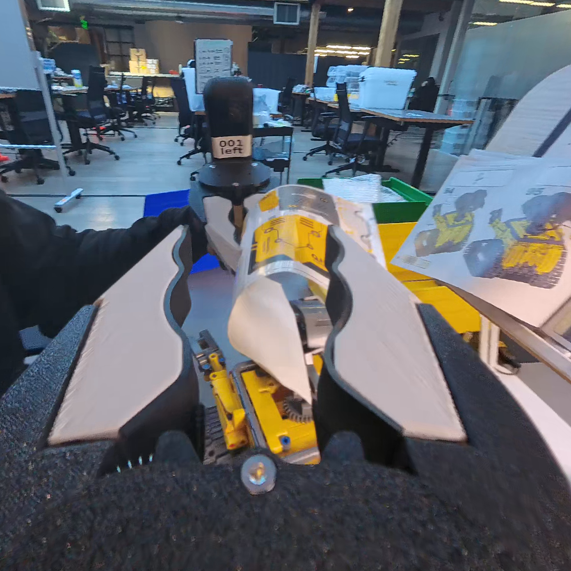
<question>Let me know the depth of the spot at pixel (x=7, y=14).</question>
<answer>1.943 m.</answer>
<question>The spot at pixel (x=148, y=343) — depth?</question>
<answer>0.078 m.</answer>
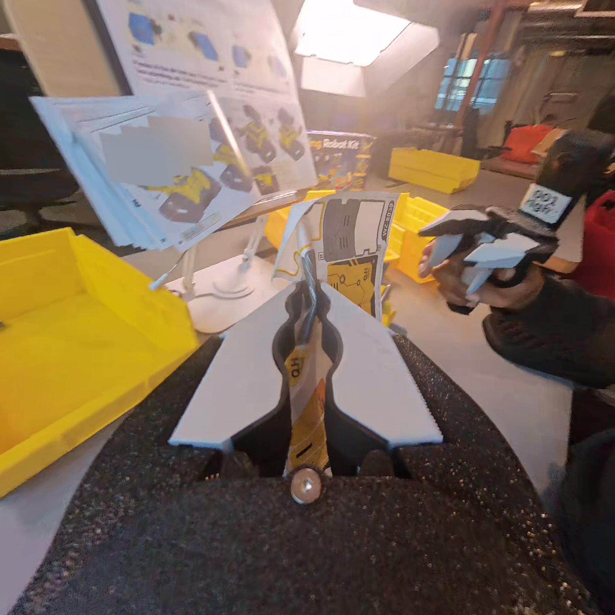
<question>Let me know the depth of the spot at pixel (x=80, y=199).</question>
<answer>2.305 m.</answer>
<question>The spot at pixel (x=473, y=5) — depth?</question>
<answer>3.966 m.</answer>
